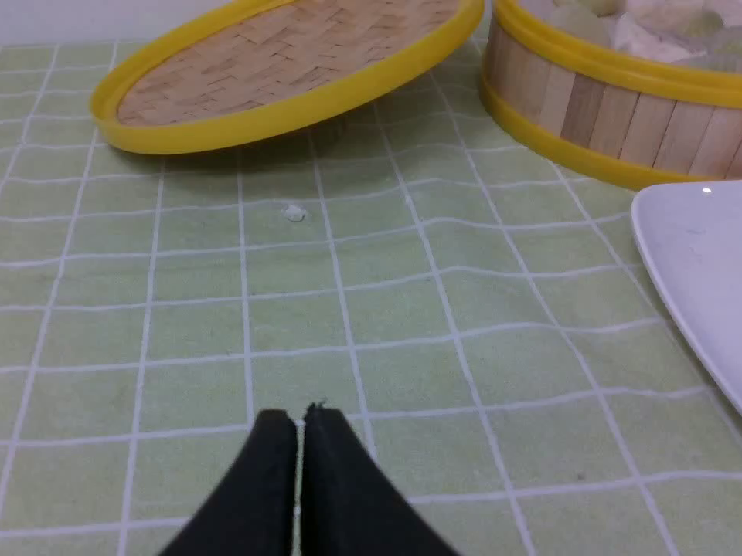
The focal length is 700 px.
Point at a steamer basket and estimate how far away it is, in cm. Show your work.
Position in the image: (621, 124)
Edge pixels: (604, 180), (644, 59)
Size in the image = √((644 - 604)² + (180 - 59)²) = 127 px
Actual size ≈ 6.9 cm
Distance = focal length · actual size / size in the image = 700 · 6.9 / 127 = 38.0 cm
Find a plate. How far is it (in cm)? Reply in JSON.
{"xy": [706, 263], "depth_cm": 33.9}
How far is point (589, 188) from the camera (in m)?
0.402
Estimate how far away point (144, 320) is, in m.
0.335
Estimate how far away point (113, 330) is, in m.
0.330
